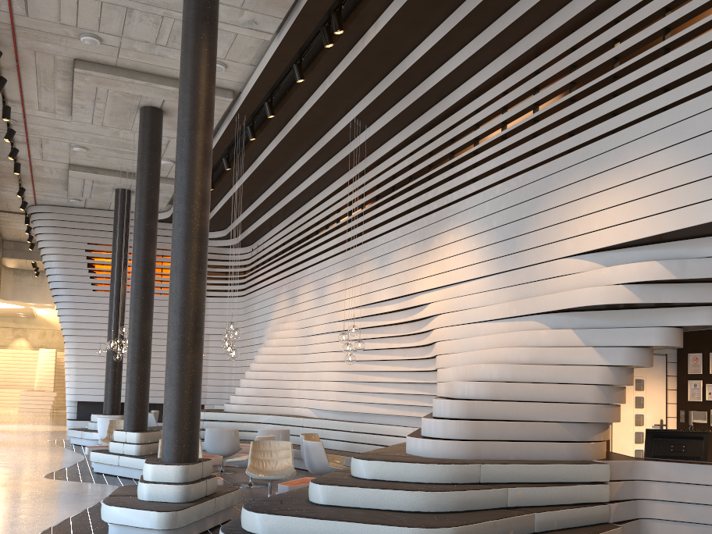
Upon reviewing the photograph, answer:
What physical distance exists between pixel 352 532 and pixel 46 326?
1438 inches

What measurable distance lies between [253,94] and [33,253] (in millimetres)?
16364

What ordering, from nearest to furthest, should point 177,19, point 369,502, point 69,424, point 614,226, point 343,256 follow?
point 369,502 < point 614,226 < point 177,19 < point 343,256 < point 69,424

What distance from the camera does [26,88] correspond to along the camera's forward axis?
11.4m

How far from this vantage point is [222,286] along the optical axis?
19446 mm

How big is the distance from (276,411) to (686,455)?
8.88m

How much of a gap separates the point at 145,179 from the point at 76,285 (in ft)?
28.6

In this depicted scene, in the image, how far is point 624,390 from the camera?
6.58 meters

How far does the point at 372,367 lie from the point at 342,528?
6658 mm

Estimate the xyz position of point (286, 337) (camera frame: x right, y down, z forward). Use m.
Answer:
(-1.48, 1.51, 14.67)

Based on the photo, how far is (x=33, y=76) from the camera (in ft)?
36.1

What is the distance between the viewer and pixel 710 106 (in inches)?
218

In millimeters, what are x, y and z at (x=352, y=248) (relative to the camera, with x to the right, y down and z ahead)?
(-62, -316, 12301)

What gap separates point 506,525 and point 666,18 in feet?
14.7

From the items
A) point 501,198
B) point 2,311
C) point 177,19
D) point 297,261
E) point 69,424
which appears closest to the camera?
point 501,198

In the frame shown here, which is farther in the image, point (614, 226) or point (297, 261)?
point (297, 261)

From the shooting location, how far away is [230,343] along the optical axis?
11.1 metres

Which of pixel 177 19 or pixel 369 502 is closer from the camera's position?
pixel 369 502

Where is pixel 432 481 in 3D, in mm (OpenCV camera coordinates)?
(636, 1782, 5586)

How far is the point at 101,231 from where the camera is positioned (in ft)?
62.6

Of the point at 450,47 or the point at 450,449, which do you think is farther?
the point at 450,47

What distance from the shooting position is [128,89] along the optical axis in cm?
1101

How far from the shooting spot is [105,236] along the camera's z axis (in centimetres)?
1908
